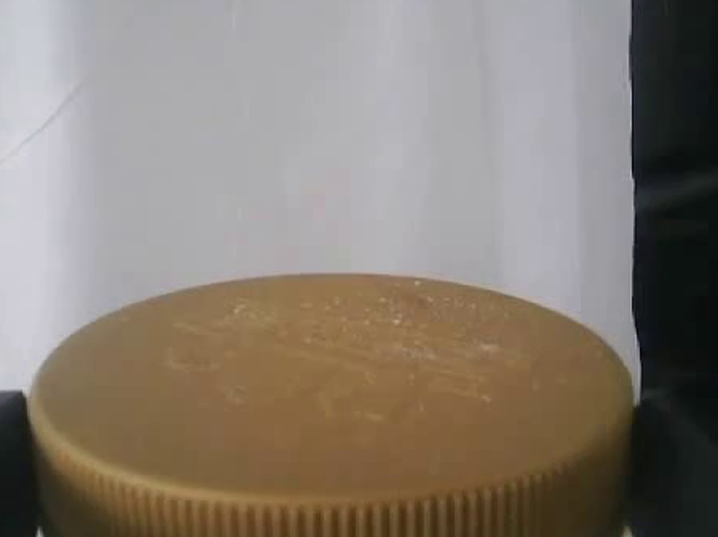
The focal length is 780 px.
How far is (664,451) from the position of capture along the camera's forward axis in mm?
110

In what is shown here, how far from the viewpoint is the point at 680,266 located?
2.333m

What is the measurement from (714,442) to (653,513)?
0.063 feet

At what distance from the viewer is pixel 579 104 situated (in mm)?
728

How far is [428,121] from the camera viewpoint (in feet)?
2.154

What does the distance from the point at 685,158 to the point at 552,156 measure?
4.583 ft

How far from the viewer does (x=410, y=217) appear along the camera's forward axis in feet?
2.226

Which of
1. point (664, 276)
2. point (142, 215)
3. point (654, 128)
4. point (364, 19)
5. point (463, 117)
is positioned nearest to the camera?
point (142, 215)

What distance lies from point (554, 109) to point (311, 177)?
24.6 cm

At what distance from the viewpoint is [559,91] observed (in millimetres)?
713

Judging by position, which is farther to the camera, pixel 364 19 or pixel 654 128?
pixel 654 128

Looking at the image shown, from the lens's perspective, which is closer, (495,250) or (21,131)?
(21,131)

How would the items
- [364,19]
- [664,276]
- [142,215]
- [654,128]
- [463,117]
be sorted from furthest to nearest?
[664,276]
[654,128]
[463,117]
[364,19]
[142,215]

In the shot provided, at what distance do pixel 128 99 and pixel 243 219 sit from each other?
0.125 m

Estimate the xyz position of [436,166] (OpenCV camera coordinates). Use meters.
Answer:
(0.066, -0.088, 0.674)

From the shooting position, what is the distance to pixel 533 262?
756 millimetres

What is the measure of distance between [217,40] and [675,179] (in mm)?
1559

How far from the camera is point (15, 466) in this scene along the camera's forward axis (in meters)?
0.108

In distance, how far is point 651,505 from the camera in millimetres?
114

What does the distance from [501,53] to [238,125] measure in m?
0.244

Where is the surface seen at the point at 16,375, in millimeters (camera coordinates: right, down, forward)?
(-234, 73, 533)

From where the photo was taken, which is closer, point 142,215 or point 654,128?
point 142,215

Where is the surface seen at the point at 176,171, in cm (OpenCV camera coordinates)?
(-13.2, -7.0, 55.8)
